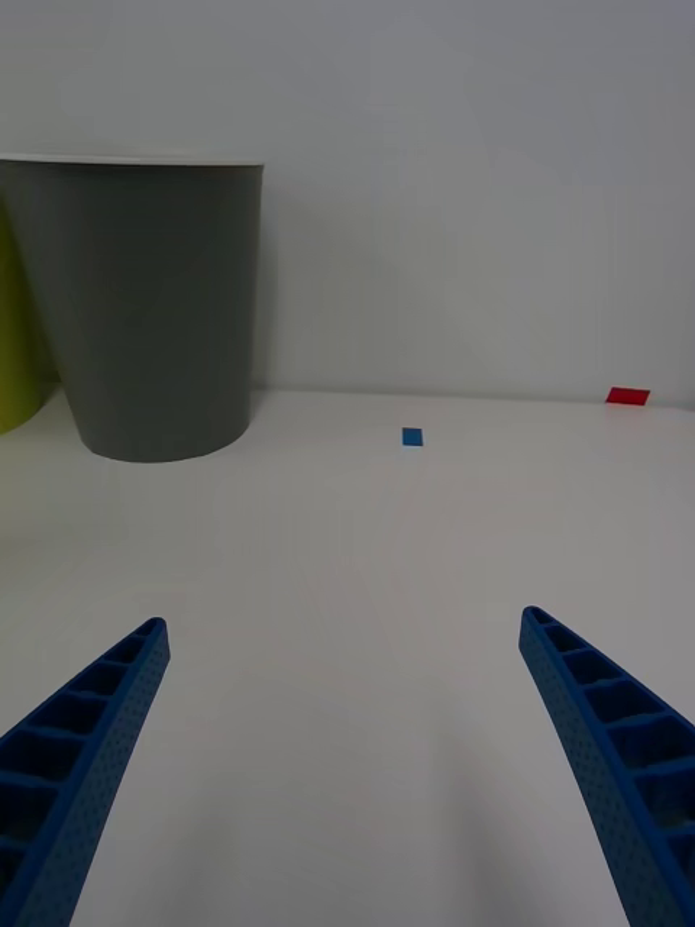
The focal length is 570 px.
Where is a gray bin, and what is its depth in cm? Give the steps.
Pixel: (145, 307)
Opposite edges: (39, 310), (252, 315)
Size in the image = √((252 - 39)² + (315 - 310)²) = 213 px
Physical size ≈ 17.1 cm
Distance = focal length × physical size / size in the image = 570 × 17.1 / 213 = 45.8 cm
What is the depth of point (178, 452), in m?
0.501
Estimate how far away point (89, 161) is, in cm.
37.1
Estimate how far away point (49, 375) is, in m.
0.655
